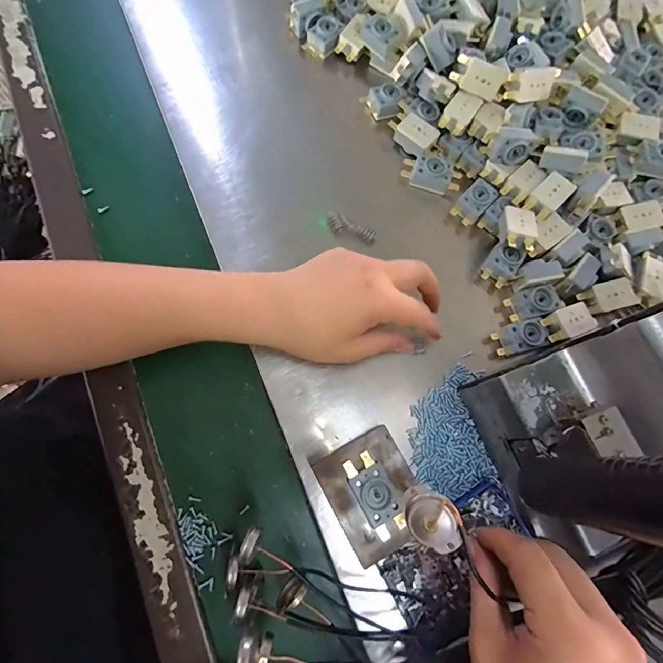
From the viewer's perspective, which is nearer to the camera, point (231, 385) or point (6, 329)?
point (6, 329)

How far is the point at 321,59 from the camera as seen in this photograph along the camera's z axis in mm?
446

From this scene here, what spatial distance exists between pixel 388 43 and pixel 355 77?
0.053m

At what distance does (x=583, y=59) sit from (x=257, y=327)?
0.429 m

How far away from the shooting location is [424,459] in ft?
1.069

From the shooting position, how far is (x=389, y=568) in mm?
297

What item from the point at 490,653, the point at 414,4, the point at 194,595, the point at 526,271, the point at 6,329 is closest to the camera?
the point at 490,653

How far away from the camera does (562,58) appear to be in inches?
16.67

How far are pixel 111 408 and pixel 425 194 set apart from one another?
1.179 feet

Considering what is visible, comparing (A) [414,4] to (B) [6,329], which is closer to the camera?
(B) [6,329]

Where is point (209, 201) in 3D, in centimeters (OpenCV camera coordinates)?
(-11.7, -12.5, 38.3)

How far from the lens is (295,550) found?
317 mm

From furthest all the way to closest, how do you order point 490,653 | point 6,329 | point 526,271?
point 526,271 > point 6,329 > point 490,653

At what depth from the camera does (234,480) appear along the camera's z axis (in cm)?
33.3

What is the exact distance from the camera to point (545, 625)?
0.598 feet

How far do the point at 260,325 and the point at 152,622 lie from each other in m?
0.233

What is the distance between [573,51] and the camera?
41.7 cm

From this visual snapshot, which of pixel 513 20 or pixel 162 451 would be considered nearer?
pixel 162 451

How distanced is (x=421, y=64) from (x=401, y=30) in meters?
0.048

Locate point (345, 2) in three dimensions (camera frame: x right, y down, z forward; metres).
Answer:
(0.016, -0.364, 0.443)

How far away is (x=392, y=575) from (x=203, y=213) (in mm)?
347

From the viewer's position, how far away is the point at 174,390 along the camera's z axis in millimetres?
350

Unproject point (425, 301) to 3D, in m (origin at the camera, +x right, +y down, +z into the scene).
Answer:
(0.080, -0.025, 0.336)
